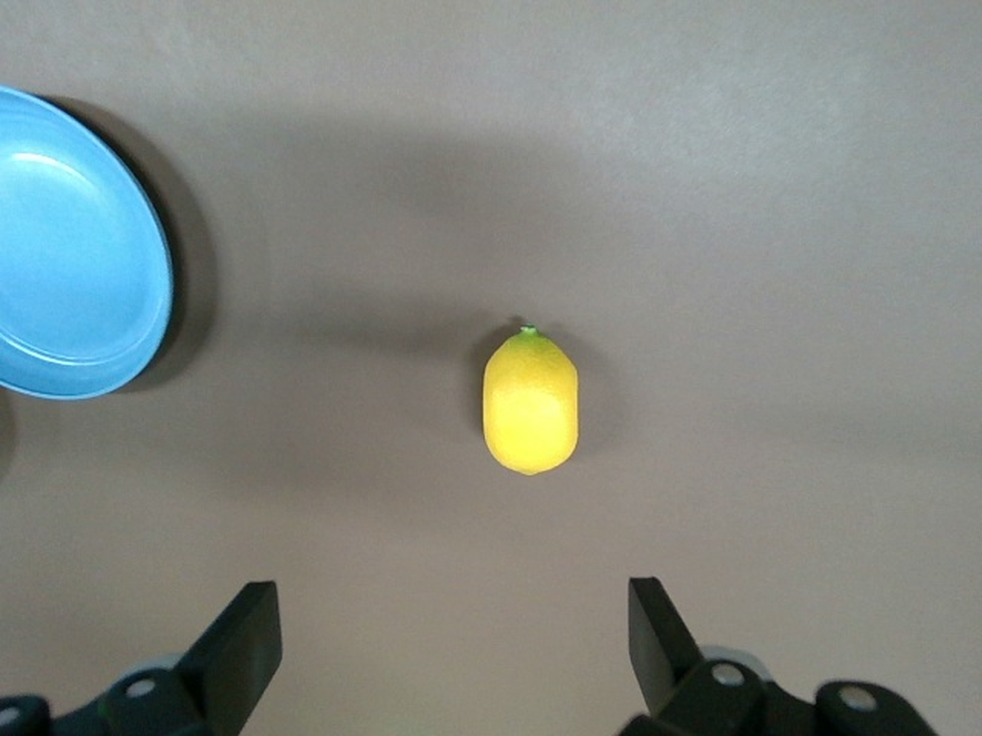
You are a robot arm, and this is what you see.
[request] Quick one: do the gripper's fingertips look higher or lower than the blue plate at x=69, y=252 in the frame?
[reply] lower
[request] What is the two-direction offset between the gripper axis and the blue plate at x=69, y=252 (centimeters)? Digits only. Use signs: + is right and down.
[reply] (-26.4, -11.1)
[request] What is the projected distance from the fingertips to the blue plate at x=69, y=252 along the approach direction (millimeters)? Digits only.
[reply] 236
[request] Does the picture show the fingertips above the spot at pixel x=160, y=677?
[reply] yes
